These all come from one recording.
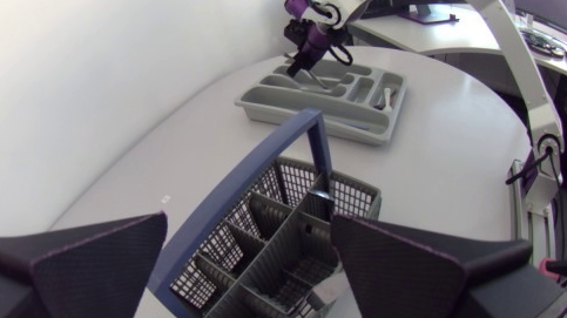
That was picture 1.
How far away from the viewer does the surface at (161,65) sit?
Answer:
69.5 centimeters
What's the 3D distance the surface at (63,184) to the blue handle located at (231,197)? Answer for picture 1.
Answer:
61.1 centimeters
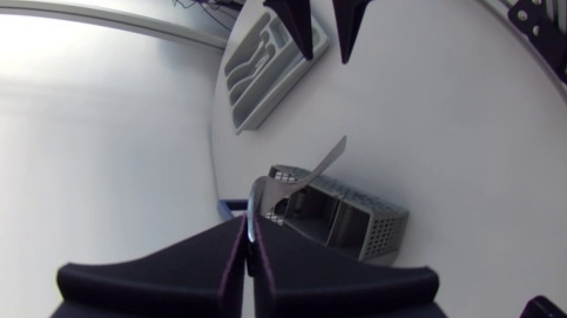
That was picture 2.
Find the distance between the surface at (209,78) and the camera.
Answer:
122.3 centimeters
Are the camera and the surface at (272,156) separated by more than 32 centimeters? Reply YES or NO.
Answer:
YES
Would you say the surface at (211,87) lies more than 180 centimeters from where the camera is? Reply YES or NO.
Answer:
NO
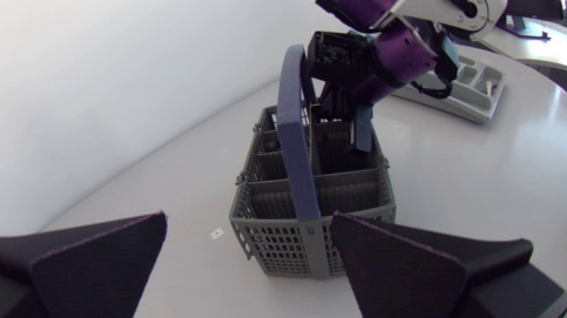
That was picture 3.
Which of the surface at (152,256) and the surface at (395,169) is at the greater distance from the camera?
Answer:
the surface at (395,169)
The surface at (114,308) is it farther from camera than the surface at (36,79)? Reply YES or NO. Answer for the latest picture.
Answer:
NO
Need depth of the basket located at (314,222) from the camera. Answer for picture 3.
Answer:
21.8 centimeters
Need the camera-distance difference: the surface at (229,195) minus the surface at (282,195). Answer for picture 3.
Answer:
16.0 centimeters
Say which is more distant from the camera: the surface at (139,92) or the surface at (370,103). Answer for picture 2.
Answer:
the surface at (139,92)
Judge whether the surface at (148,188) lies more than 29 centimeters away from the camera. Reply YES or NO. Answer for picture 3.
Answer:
YES
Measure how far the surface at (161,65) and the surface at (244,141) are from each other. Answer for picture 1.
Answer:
38.1 centimeters
